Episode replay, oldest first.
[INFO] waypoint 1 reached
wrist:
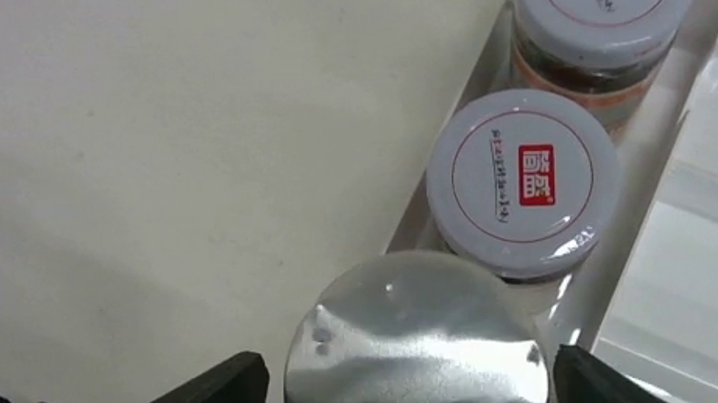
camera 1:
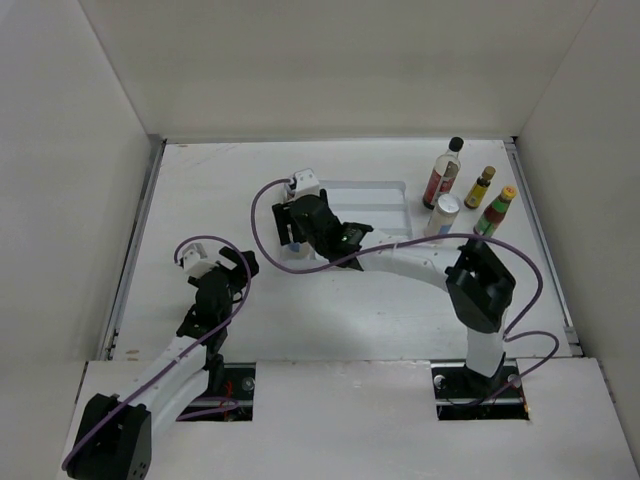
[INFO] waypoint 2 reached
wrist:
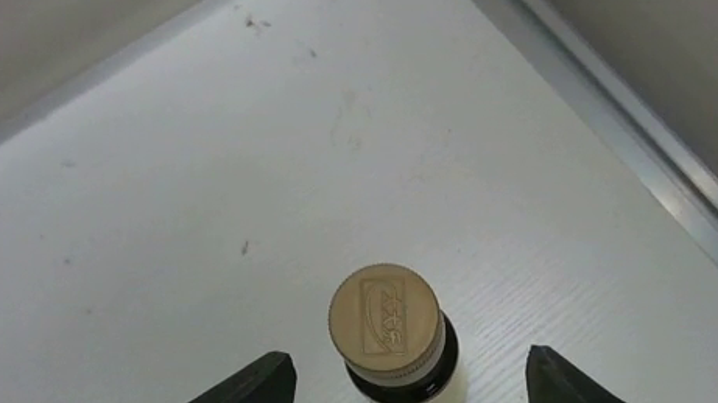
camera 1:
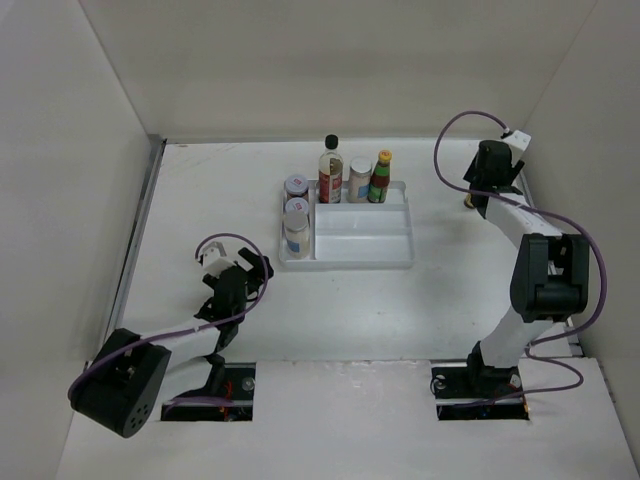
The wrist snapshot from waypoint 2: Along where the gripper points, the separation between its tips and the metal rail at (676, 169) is 185 millimetres.
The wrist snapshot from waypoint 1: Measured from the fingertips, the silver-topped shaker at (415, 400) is 21 millimetres away.
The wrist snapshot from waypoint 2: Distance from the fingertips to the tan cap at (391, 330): 9 millimetres.
